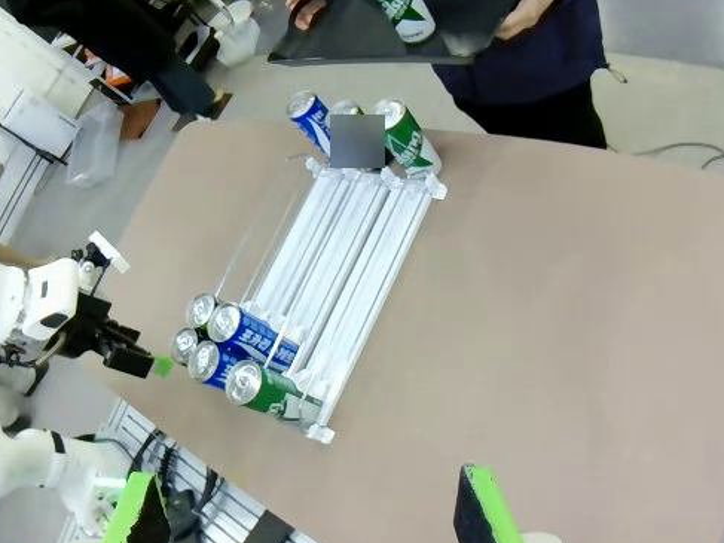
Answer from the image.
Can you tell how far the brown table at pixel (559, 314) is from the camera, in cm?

59 centimetres

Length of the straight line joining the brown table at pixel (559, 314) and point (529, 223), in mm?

128 millimetres

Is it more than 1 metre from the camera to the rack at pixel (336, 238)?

no

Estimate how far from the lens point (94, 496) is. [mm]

914 millimetres

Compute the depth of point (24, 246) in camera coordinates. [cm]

344 centimetres

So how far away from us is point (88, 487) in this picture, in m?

0.91 metres

